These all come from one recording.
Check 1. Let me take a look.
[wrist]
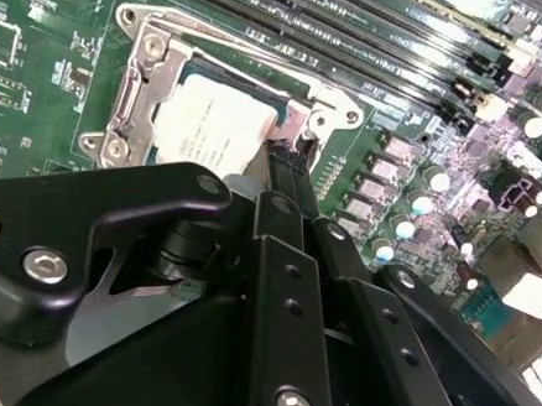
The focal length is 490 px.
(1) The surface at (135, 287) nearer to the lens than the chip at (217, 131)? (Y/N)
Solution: Y
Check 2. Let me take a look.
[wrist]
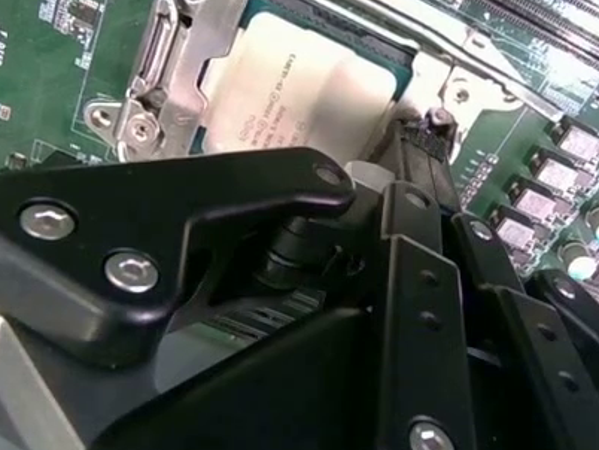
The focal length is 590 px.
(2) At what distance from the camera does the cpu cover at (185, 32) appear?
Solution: It's about 5.6 inches away.
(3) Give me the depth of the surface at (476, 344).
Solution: That's 3.9 inches.
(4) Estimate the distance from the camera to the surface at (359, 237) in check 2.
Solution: The surface at (359, 237) in check 2 sits about 4.5 inches away.
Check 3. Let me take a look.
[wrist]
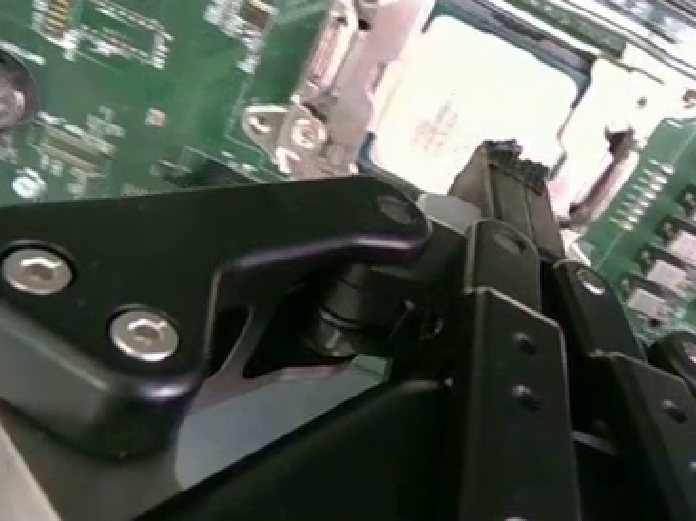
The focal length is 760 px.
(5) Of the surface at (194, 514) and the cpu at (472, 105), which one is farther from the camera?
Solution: The more distant is the cpu at (472, 105).
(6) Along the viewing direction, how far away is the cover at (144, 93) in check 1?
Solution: I'd say 7.3 inches.
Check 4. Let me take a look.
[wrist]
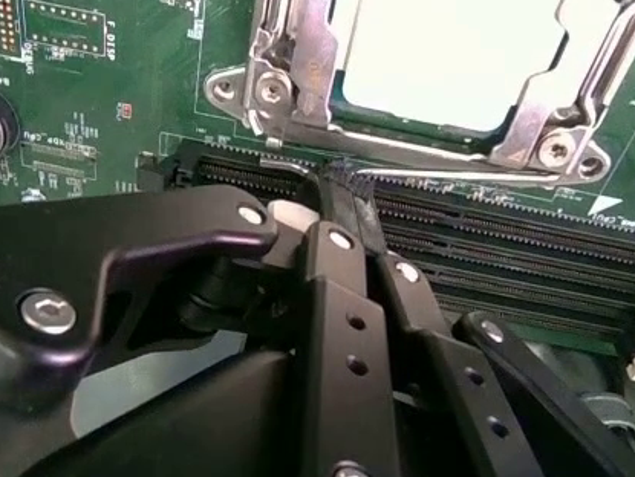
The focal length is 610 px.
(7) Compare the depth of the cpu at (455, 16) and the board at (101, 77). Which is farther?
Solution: The board is further away.
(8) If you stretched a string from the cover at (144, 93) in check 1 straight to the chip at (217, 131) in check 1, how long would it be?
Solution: Around 1.3 inches, point to point.
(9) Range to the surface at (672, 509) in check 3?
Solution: 3.0 inches, roughly.
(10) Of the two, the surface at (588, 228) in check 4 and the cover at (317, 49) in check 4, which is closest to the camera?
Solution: The cover at (317, 49) in check 4 is nearer.
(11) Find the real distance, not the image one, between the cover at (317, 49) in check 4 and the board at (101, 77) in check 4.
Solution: 2.2 inches or so.
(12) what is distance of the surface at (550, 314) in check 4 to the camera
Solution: It's 7.2 inches away.
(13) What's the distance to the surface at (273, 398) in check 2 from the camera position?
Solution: Looks like 2.8 inches.
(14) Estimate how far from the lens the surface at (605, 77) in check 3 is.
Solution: Somewhere near 6.8 inches.
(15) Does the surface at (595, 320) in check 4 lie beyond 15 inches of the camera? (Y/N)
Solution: N
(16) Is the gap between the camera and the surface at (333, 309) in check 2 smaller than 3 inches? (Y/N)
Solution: N
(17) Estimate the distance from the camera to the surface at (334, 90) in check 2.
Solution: 5.6 inches.
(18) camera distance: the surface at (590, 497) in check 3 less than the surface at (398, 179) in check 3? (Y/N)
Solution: Y
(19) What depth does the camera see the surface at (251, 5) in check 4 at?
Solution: 5.4 inches, roughly.
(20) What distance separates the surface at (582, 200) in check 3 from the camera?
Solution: The camera is 7.6 inches from the surface at (582, 200) in check 3.
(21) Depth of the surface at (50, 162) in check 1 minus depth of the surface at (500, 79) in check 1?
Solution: Approximately 1.2 inches.
